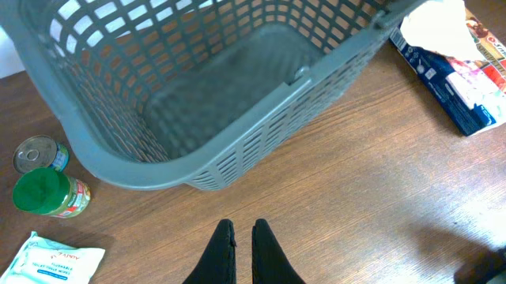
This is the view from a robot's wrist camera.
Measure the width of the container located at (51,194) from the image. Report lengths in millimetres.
65 millimetres
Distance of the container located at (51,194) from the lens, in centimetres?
37.0 centimetres
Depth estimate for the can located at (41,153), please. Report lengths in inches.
17.6 inches
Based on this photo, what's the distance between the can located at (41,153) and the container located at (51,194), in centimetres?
12.4 centimetres
